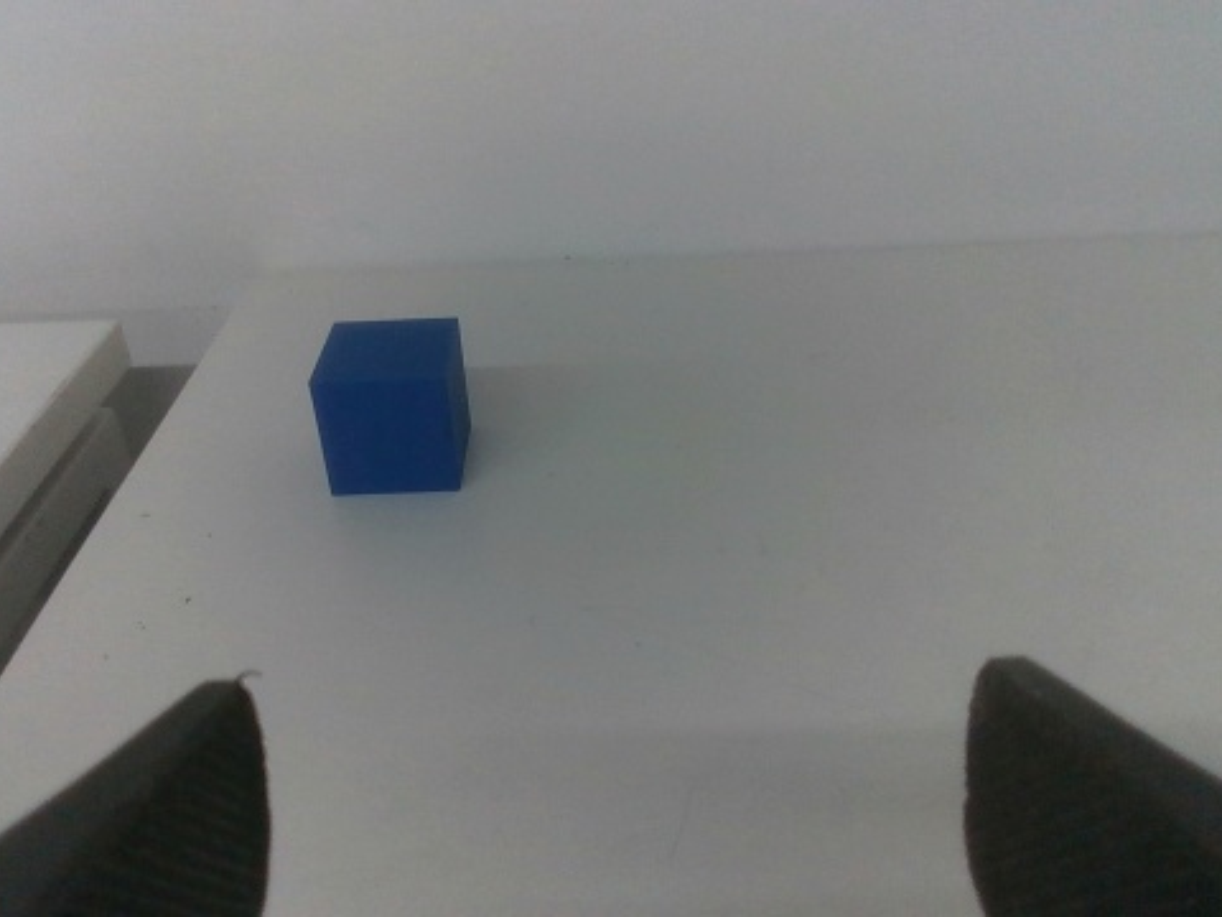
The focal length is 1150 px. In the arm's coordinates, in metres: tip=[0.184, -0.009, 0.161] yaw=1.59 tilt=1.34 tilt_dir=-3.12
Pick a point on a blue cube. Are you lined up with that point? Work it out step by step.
Blue cube: pixel (390, 406)
Spot straight below the gripper: below the picture
Offset right in the picture: about -0.071 m
Offset up in the picture: about 0.270 m
Picture right, in the arm's axes = (cos(yaw), sin(yaw)) = (cos(1.59), sin(1.59)) = (-0.019, 1.000)
Picture up, in the arm's axes = (-sin(yaw), cos(yaw)) = (-1.000, -0.019)
Move = offset right * picture right + offset up * picture up = -0.071 * (-0.019, 1.000) + 0.270 * (-1.000, -0.019) = (-0.269, -0.076) m
New position = tip + move = (0.184, -0.009) + (-0.269, -0.076) = (-0.085, -0.085) m
Length of the move = sqrt((-0.269)^2 + (-0.076)^2) = 0.280 m
Lined up (within 0.02 m)? 0.280 >= 0.02, so no
